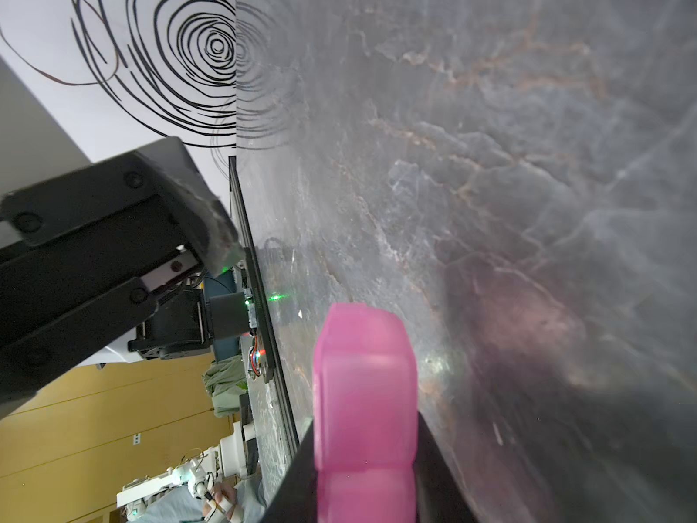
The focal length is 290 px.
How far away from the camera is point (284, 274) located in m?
0.30

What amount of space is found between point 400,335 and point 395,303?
50mm

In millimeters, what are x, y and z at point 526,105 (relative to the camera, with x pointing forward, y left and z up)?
(64, -41, 33)

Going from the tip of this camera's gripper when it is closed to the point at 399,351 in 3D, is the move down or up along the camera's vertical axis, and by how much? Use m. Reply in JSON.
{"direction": "up", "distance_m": 0.032}

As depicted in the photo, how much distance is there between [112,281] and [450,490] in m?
0.16

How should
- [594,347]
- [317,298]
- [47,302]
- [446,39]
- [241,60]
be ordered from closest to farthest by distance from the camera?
1. [594,347]
2. [446,39]
3. [47,302]
4. [317,298]
5. [241,60]

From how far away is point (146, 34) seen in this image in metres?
0.43

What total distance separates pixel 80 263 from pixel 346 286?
0.12 meters

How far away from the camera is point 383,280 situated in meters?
0.13

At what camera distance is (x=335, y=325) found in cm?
7.5

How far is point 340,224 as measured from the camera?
165 millimetres

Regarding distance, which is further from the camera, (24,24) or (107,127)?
(107,127)

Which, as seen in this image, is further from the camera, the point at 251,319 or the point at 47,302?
the point at 251,319

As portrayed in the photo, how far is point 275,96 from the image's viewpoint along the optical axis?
0.844 ft

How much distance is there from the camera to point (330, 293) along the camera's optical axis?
0.19 meters

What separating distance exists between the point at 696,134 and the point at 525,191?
0.03 meters

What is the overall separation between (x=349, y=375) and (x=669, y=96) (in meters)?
0.07

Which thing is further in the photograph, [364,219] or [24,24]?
[24,24]

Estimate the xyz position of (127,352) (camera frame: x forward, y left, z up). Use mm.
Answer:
(356, 256, -99)

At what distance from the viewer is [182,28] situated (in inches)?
17.30

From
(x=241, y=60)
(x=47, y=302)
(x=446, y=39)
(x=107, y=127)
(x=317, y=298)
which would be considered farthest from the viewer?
(x=107, y=127)

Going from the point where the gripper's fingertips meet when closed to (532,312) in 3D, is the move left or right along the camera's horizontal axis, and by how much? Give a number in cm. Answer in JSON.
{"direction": "right", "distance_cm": 3.9}

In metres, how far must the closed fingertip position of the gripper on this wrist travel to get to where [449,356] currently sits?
0.04

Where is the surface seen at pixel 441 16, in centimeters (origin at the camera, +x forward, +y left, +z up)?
(8.4, -2.7, 6.7)

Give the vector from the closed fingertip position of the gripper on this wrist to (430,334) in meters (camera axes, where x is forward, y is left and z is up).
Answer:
(0.009, -0.023, 0.026)

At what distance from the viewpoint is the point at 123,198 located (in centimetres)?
14.2

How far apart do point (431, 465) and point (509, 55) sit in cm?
9.2
